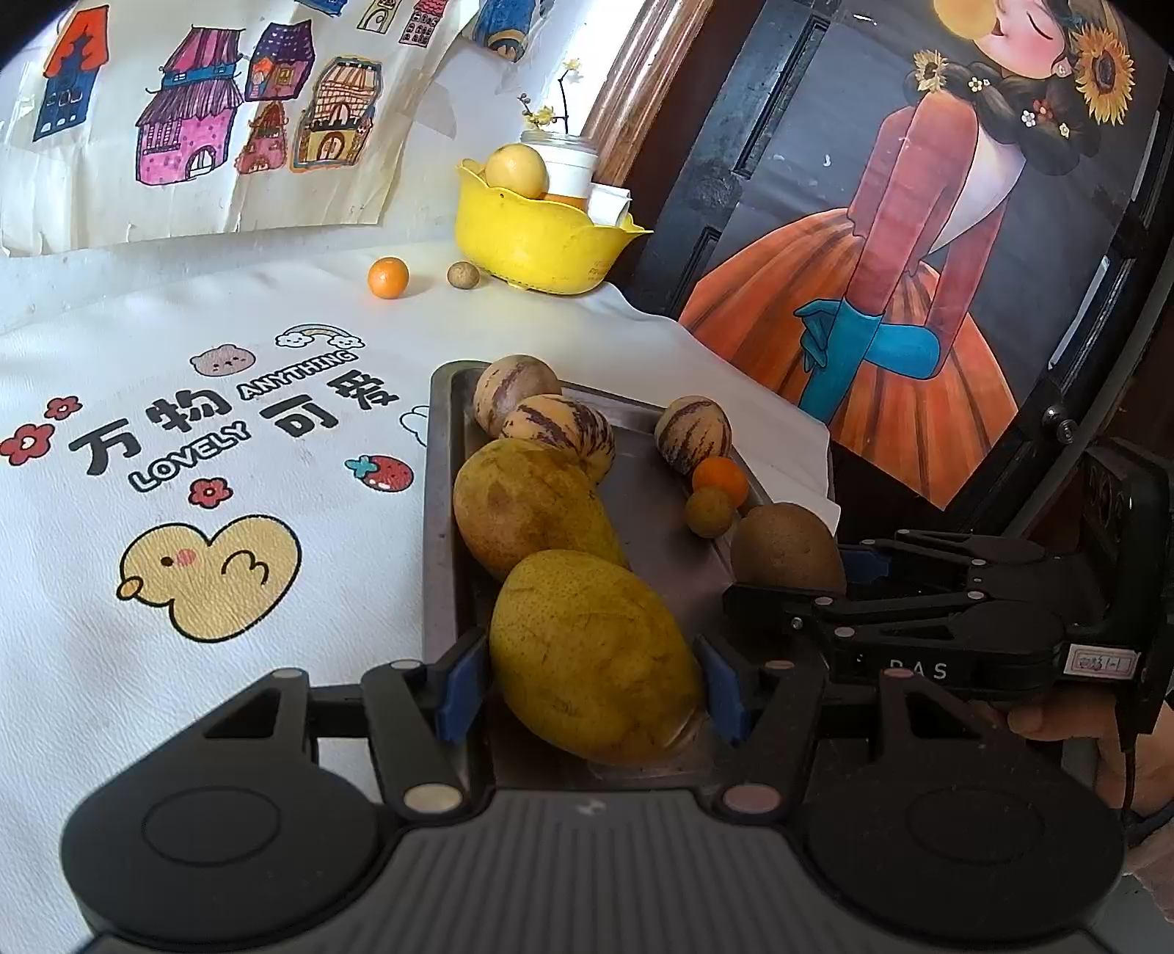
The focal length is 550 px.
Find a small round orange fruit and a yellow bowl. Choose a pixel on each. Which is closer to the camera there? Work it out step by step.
Small round orange fruit: pixel (715, 472), depth ≈ 30.4 cm
Yellow bowl: pixel (544, 246), depth ≈ 46.3 cm
Comparison: 30.4 < 46.3
Answer: small round orange fruit
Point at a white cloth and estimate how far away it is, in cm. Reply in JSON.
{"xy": [332, 624], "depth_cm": 16.3}
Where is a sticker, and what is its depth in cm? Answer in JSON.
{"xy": [218, 588], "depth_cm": 15.1}
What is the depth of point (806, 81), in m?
0.586
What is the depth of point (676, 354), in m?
0.541
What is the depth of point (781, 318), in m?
0.795
